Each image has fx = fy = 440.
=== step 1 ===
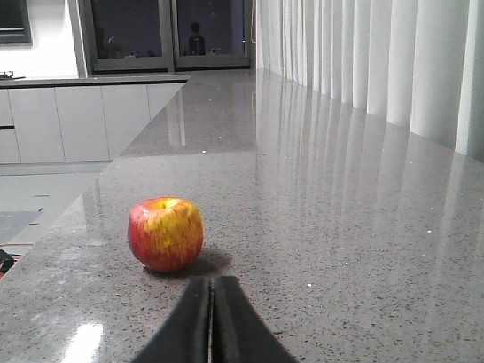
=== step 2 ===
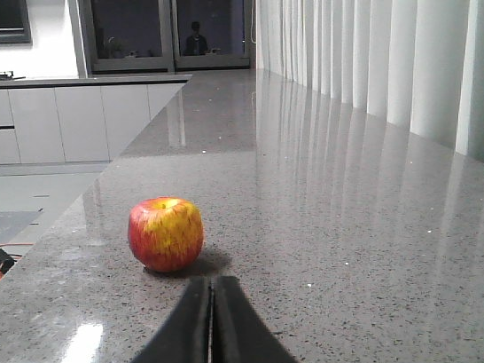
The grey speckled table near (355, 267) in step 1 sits forty-one centimetres from the camera.
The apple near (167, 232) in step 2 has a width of seven centimetres.
